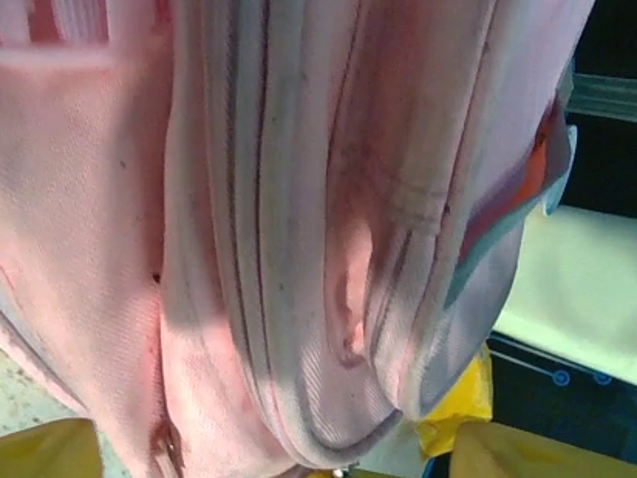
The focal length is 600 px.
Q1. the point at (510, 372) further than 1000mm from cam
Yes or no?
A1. No.

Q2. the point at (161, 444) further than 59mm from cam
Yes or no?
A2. Yes.

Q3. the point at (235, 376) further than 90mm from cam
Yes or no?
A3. Yes.

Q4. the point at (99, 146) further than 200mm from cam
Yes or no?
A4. No.

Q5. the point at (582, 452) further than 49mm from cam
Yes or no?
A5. Yes.

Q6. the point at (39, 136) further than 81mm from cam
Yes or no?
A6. Yes.

